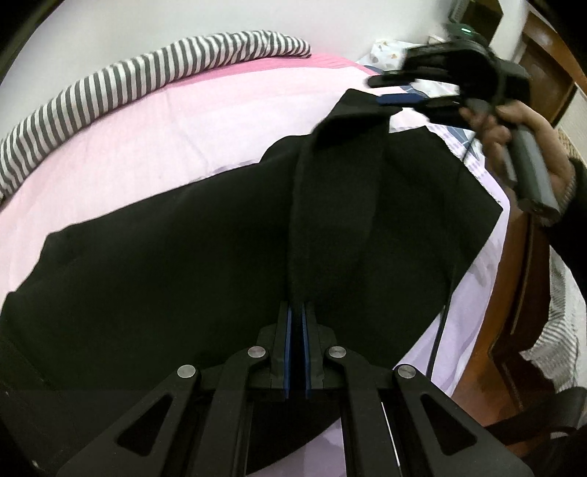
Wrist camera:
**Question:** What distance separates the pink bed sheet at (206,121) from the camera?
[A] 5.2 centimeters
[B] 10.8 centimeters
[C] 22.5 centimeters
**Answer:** [C]

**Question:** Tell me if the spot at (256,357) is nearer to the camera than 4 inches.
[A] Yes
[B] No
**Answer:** [A]

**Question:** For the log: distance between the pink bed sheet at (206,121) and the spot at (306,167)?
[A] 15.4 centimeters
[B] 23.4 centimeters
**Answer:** [A]

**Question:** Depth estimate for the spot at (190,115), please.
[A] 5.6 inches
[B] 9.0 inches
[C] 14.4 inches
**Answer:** [B]

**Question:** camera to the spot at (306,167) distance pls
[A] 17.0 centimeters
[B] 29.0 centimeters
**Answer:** [A]

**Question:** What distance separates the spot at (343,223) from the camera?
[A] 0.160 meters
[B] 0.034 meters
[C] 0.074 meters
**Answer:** [A]

